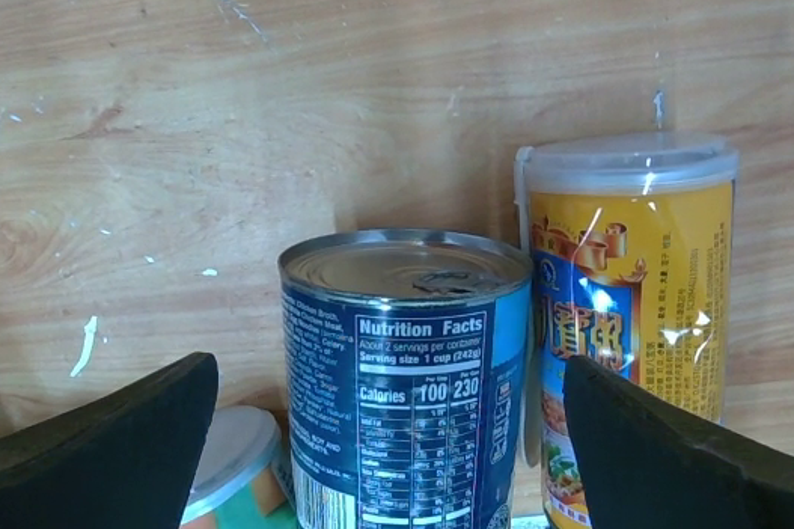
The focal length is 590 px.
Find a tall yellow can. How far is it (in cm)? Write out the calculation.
Position in the image: (632, 315)
Opposite edges: (534, 346), (725, 336)
Span in pixels = √((725 − 534)² + (346 − 336)²) = 191 px
True span ≈ 6.0 cm
Distance = focal length × true span ÷ span in pixels = 590 × 6.0 ÷ 191 = 18.5 cm
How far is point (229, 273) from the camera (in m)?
0.248
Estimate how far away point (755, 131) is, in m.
0.220
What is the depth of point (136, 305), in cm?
25.5
